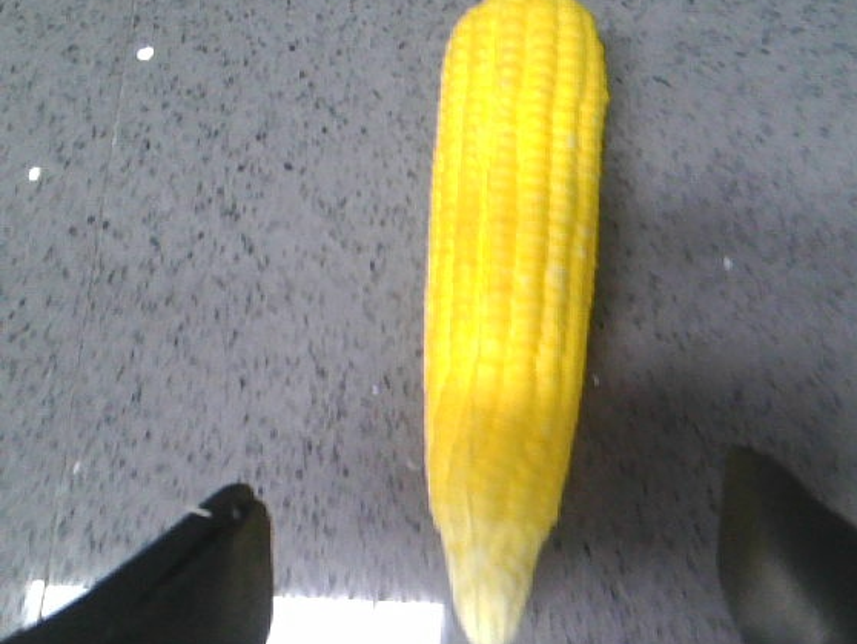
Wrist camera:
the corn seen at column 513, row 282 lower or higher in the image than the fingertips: higher
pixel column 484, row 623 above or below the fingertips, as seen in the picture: below
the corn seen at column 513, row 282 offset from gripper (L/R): 0.004 meters to the right
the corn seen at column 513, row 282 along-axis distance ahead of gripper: 0.098 meters
